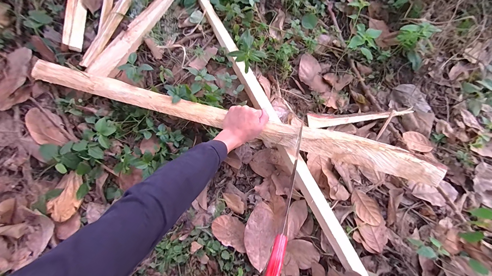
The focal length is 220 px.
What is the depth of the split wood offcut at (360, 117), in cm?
67.5
